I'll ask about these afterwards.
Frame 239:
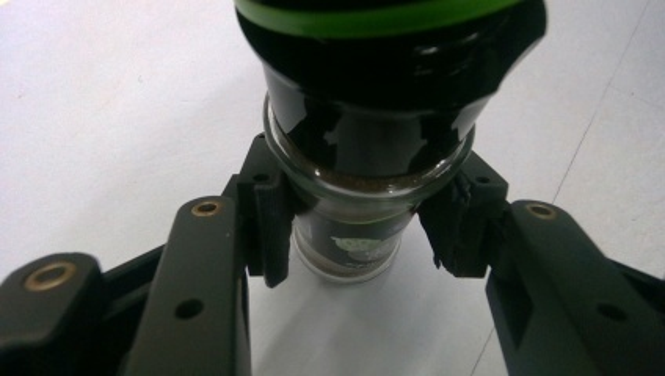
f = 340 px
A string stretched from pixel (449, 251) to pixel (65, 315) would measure 2.4in.
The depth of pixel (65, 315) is 1.4in.
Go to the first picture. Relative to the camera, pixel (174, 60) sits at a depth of 7.0in.
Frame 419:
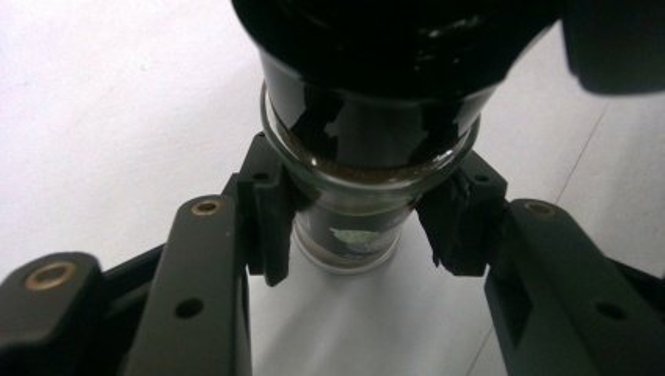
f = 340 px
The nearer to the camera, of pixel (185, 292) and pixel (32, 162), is pixel (185, 292).
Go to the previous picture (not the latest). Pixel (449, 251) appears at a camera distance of 2.7in.
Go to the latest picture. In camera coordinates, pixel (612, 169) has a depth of 5.9in.
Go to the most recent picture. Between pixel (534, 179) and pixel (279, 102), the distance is 5.4in.
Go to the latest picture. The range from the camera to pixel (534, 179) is 5.8in.
